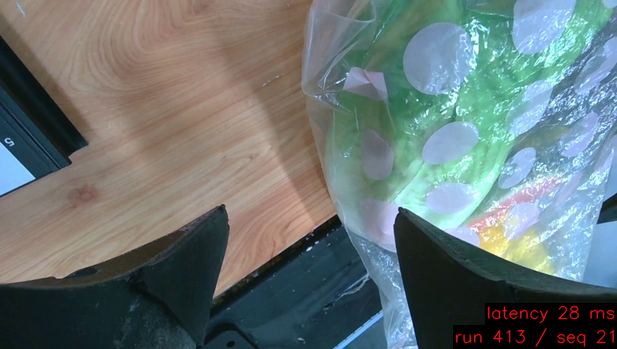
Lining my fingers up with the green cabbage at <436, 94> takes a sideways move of 5.2cm to the right.
